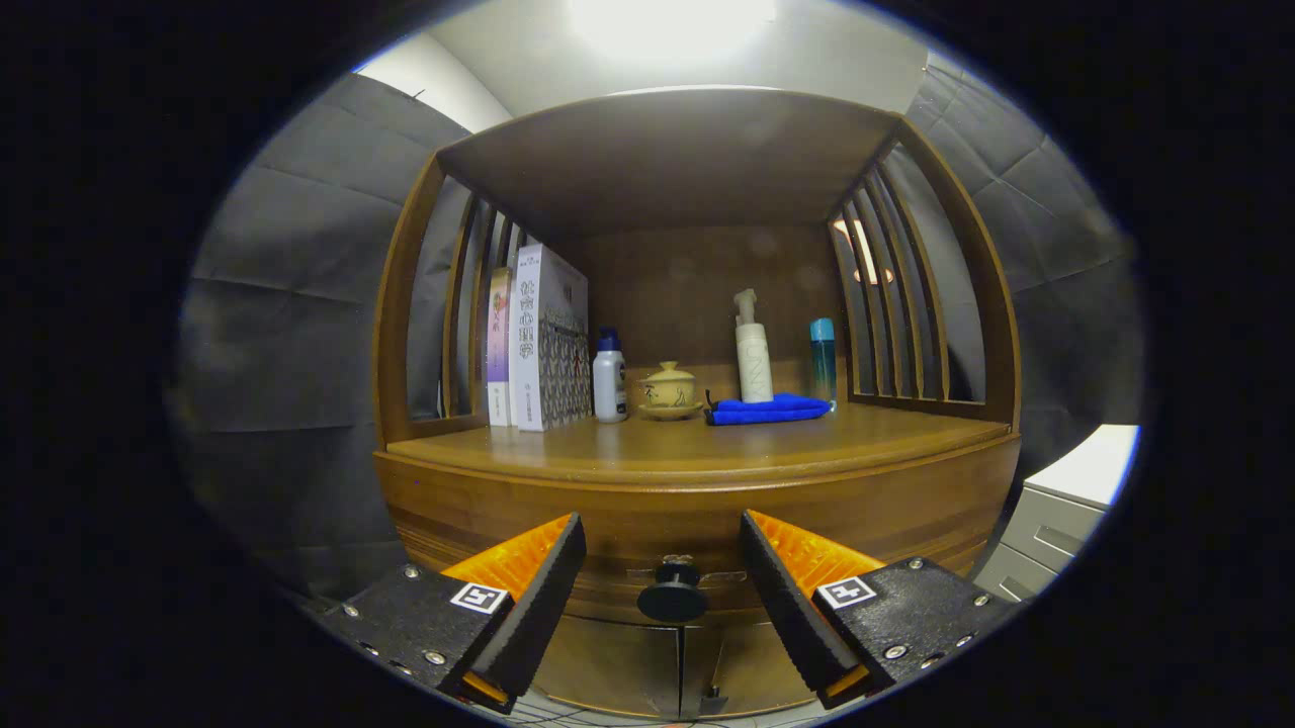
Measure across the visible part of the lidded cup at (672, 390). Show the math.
Physical span ≈ 7.0 cm
Edges: (640, 390), (696, 390)
Apparent span = 696 - 640 = 56 px
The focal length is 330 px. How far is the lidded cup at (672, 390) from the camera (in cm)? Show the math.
Distance = focal length * physical span / apparent span = 330 * 7.0 / 56 = 41.2 cm
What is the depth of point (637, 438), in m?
0.296
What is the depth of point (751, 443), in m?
0.246
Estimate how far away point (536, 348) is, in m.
0.346
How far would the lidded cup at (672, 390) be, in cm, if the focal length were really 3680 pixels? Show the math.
Distance = focal length * physical span / apparent span = 3680 * 7.0 / 56 = 460.0 cm
